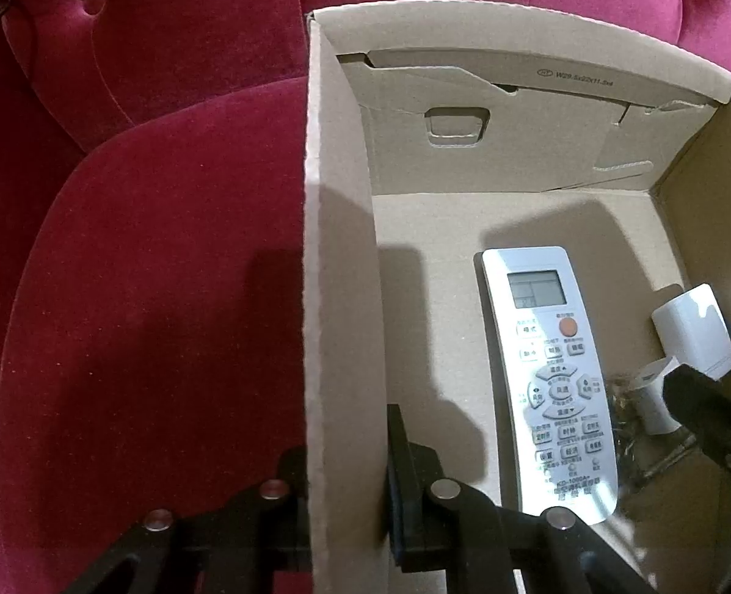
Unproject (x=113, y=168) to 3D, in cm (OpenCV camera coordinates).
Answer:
(-22.0, -11.8, 26.3)

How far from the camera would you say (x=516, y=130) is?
160mm

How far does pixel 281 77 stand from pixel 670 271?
329 mm

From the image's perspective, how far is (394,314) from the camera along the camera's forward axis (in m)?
0.181

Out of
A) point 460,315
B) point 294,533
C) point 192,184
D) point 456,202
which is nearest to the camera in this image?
point 294,533

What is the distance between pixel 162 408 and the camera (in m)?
0.170

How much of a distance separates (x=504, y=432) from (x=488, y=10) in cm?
17.5

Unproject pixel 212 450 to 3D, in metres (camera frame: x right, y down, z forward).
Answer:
(-0.074, 0.073, 0.160)

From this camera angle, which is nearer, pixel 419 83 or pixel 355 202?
pixel 355 202

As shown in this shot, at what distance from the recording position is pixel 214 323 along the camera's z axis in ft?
0.613

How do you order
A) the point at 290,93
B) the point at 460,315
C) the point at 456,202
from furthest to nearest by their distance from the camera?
the point at 290,93 > the point at 456,202 > the point at 460,315

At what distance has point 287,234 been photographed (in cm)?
20.5

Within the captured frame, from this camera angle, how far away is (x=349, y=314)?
8.3 centimetres

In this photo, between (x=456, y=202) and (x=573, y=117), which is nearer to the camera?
(x=573, y=117)

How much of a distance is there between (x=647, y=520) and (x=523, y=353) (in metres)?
0.122

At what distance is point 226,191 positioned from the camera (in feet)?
0.741

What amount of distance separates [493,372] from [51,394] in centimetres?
26.9

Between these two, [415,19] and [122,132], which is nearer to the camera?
[415,19]

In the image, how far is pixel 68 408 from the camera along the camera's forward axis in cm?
17.4

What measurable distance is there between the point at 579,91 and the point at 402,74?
0.271ft

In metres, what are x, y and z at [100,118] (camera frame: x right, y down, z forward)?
(-0.261, -0.185, 0.275)

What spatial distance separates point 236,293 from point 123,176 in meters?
0.176

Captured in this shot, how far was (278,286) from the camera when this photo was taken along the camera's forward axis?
192 millimetres
